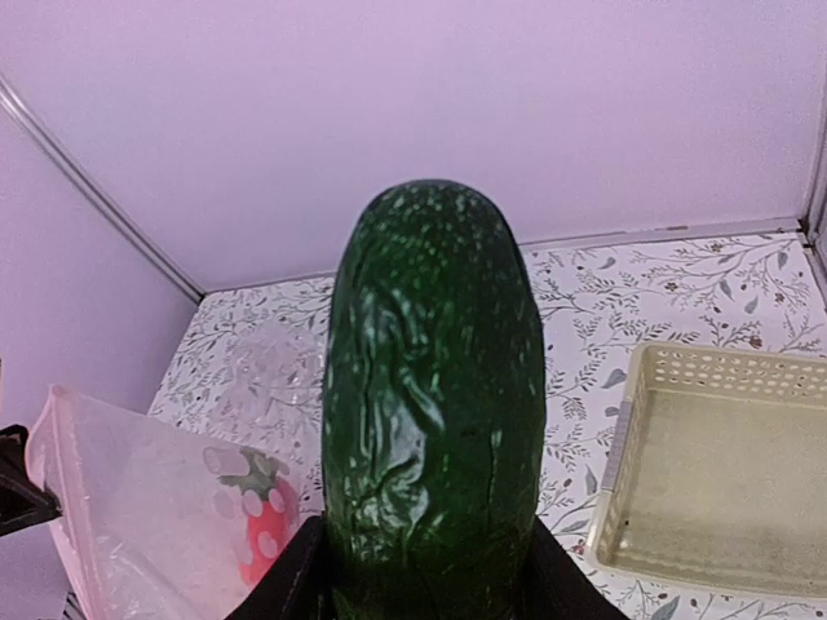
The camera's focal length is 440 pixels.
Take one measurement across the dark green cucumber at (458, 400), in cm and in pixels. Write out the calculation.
True span ~ 3.5 cm
Edges: (323, 400), (543, 400)
Span in the image = 543 - 323 = 220 px
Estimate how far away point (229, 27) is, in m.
0.429
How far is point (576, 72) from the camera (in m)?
0.407
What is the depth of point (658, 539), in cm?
32.4
